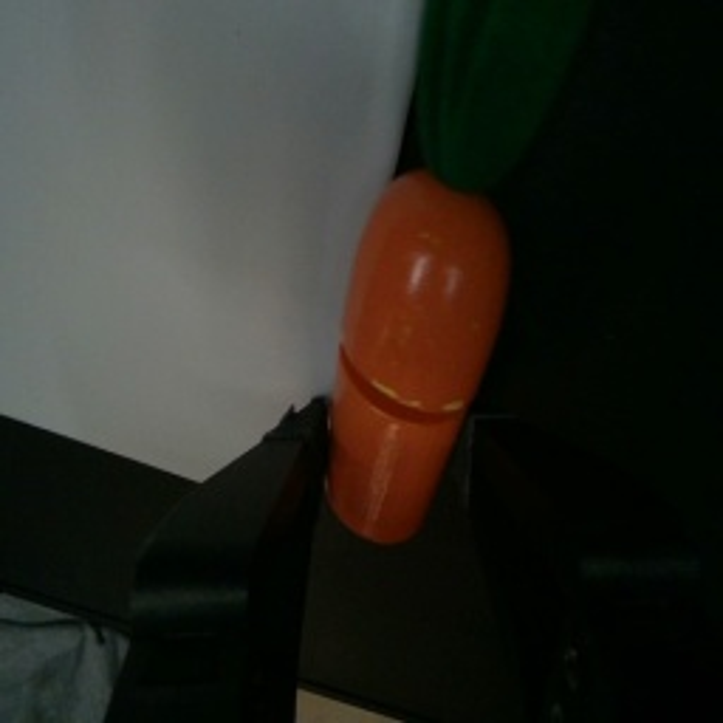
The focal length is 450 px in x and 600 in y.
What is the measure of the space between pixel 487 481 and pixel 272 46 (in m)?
0.092

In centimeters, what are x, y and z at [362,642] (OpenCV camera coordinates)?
(0.0, 9.1, 19.8)

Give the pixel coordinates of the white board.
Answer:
(199, 199)

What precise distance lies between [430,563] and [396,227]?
108mm

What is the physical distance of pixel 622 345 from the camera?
0.395 feet

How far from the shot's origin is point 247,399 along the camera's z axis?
0.145 m

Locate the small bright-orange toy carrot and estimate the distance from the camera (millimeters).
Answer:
[419, 354], 100 millimeters

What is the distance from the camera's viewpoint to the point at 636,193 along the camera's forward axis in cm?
10.3

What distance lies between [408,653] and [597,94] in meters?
0.175

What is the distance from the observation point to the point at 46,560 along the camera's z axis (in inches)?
7.94

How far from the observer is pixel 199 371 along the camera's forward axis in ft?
0.468

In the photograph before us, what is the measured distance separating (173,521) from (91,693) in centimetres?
52.9

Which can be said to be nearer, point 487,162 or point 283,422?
point 487,162

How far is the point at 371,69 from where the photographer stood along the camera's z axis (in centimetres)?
9.9

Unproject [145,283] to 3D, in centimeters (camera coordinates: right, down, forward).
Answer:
(-6.4, -2.0, 13.1)

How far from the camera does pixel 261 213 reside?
117mm

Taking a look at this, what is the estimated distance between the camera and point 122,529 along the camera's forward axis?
0.604 feet

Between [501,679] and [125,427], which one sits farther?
[501,679]

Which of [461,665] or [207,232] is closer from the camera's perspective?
[207,232]
